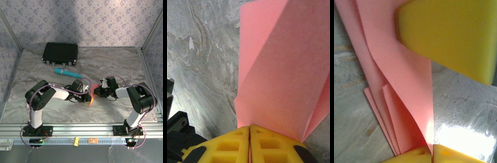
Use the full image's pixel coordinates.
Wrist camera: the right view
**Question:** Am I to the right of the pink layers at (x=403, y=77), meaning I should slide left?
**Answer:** yes

